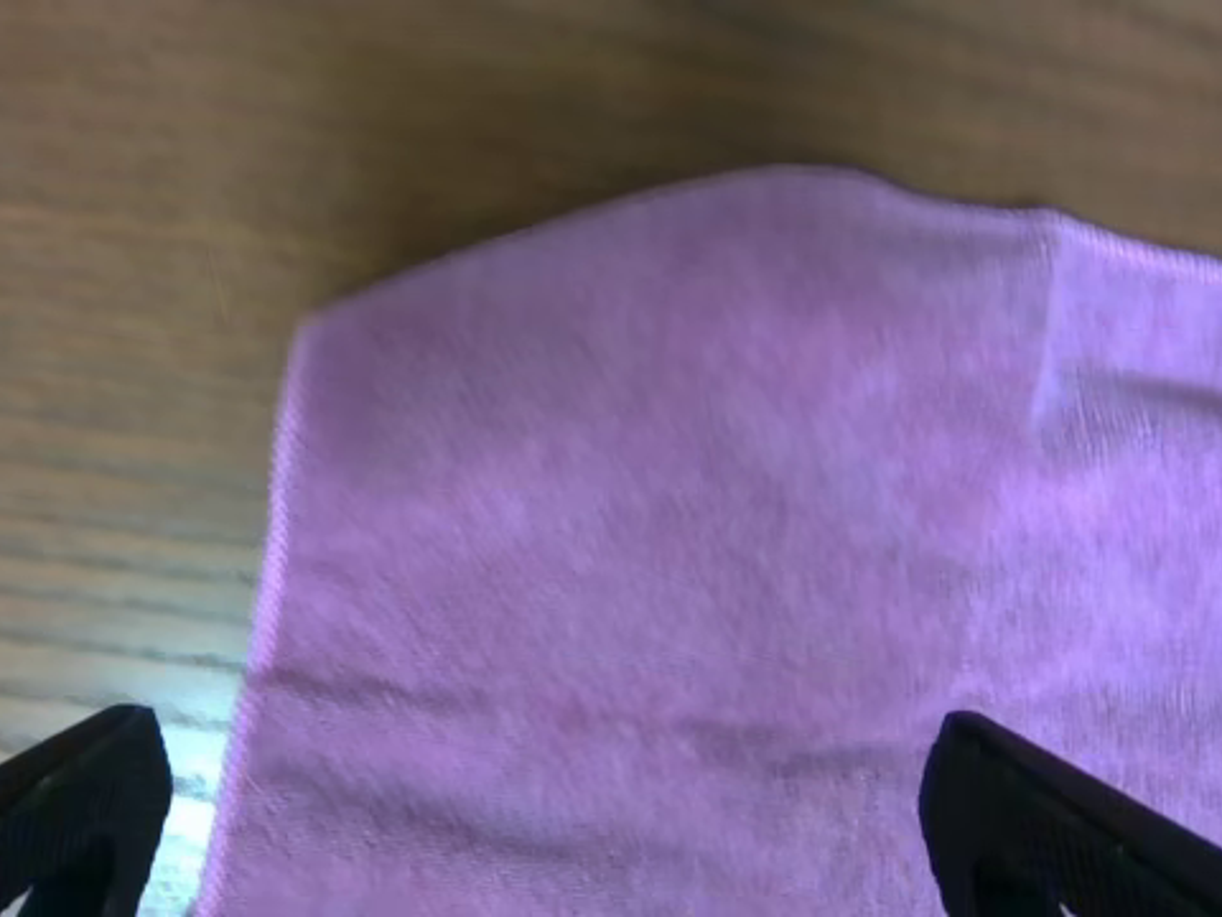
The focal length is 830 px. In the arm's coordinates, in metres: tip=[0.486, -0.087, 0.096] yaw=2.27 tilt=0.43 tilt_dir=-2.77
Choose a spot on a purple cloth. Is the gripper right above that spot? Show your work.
Purple cloth: pixel (805, 457)
Spot straight below the gripper: (470, 578)
Error right in the picture ≈ 0.083 m
Error up in the picture ≈ 0.030 m
Picture right, in the arm's axes = (cos(yaw), sin(yaw)) = (cos(2.27), sin(2.27)) = (-0.644, 0.765)
Picture up, in the arm's axes = (-sin(yaw), cos(yaw)) = (-0.765, -0.644)
Move = error right × picture right + error up × picture up = 0.083 × (-0.644, 0.765) + 0.030 × (-0.765, -0.644) = (-0.076, 0.044) m
Target = tip + move = (0.486, -0.087) + (-0.076, 0.044) = (0.410, -0.043) m
Length of the move = √((-0.076)² + 0.044²) = 0.088 m
Lined up (within 0.02 m)? 0.088 ≥ 0.02, so no
